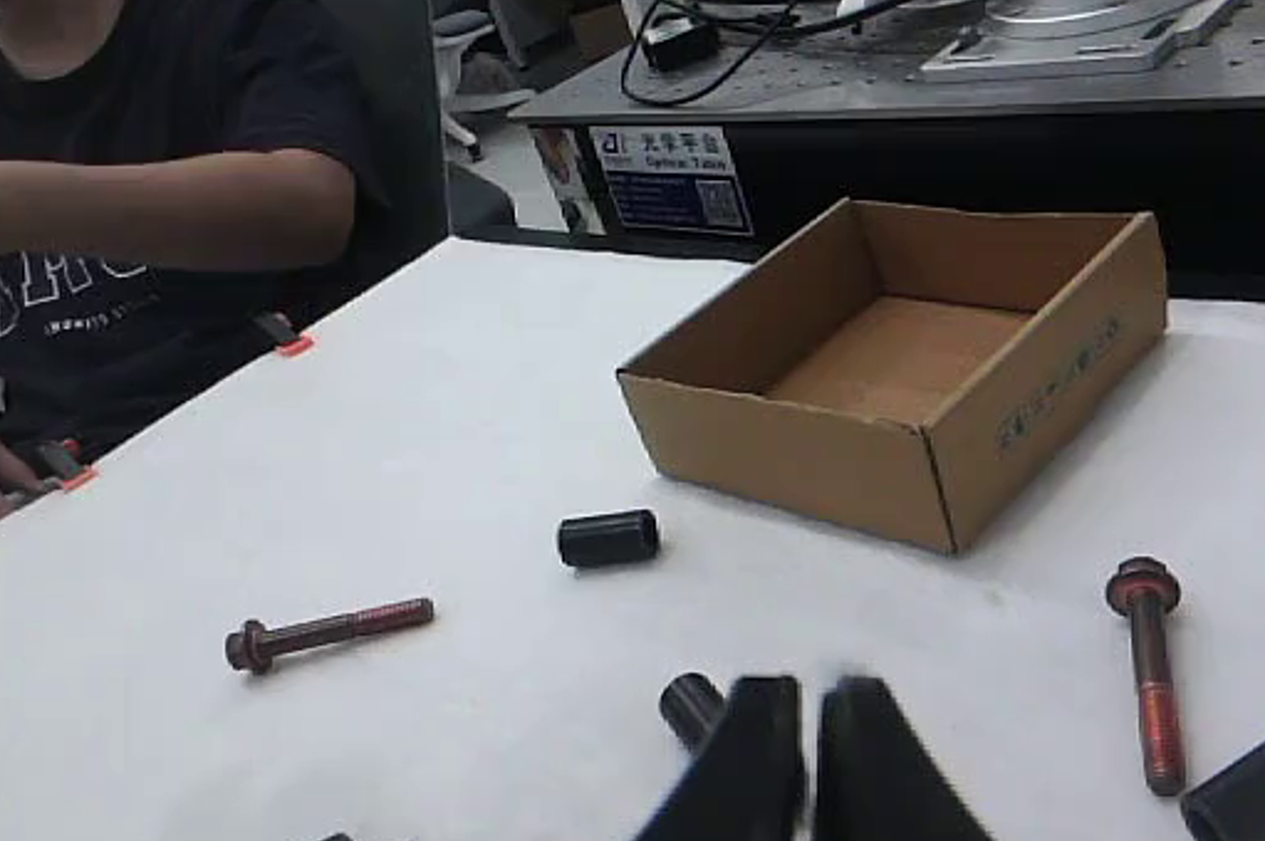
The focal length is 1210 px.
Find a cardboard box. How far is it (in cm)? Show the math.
Location: (894, 369)
Opposite edges: (627, 363), (1112, 387)
Size in the image = √((1112 − 627)² + (387 − 363)²) = 486 px
Real size ≈ 18.0 cm
Depth = focal length × real size / size in the image = 1210 × 18.0 / 486 = 44.8 cm
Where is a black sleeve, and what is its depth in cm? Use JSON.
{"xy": [295, 97], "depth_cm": 81.1}
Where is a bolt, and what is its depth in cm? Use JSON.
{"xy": [1142, 592], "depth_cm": 33.9}
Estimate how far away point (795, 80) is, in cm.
65.6
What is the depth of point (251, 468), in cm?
58.4
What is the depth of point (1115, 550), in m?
0.371
